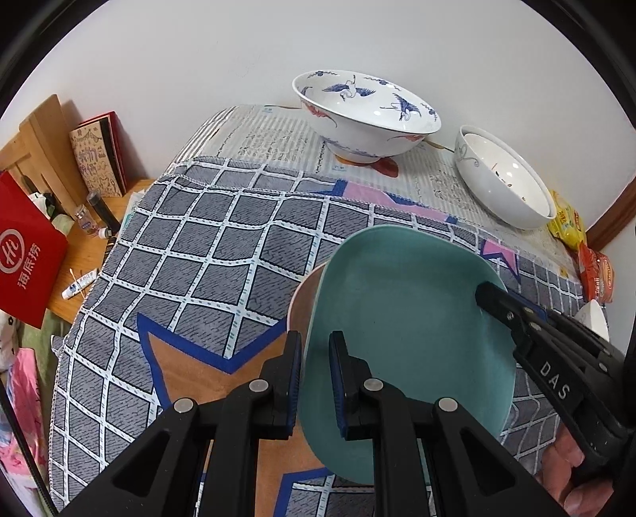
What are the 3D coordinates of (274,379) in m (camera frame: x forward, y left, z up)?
(0.083, 0.014, -0.037)

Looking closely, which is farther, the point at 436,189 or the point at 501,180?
the point at 436,189

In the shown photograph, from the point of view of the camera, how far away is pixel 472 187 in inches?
10.24

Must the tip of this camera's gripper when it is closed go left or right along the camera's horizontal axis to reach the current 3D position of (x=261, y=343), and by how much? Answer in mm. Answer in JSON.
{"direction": "left", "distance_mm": 35}

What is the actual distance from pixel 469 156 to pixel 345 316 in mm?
268

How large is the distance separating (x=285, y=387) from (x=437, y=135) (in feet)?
1.43

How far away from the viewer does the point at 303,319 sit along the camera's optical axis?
0.485 ft

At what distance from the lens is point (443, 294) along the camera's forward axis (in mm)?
150

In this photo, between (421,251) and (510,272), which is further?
(510,272)

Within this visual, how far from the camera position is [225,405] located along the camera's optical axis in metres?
0.07

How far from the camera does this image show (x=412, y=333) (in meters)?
0.14

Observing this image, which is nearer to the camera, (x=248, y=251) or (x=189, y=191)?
(x=248, y=251)

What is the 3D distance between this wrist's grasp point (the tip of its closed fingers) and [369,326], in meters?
0.04

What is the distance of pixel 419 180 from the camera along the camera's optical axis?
277 mm

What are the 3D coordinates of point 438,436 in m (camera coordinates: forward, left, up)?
(0.056, -0.038, -0.049)

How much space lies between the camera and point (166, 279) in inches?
6.62

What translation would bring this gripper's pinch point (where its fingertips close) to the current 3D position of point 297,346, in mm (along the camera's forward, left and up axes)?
(-28, 7, 5)

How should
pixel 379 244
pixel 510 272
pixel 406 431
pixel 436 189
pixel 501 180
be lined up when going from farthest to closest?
1. pixel 436 189
2. pixel 510 272
3. pixel 501 180
4. pixel 379 244
5. pixel 406 431

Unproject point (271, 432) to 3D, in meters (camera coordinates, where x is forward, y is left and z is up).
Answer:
(0.065, 0.013, -0.049)

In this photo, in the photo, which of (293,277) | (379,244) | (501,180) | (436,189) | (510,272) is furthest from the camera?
(436,189)

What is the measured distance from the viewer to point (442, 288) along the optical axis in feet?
0.49

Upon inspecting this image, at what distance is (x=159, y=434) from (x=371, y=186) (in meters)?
0.28

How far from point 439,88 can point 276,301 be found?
39.3 centimetres

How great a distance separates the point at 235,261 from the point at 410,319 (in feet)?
0.43

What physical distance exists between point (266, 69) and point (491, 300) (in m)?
0.41

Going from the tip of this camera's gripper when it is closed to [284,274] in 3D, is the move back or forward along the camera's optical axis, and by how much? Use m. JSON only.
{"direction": "forward", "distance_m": 0.049}

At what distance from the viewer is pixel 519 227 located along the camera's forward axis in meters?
0.24
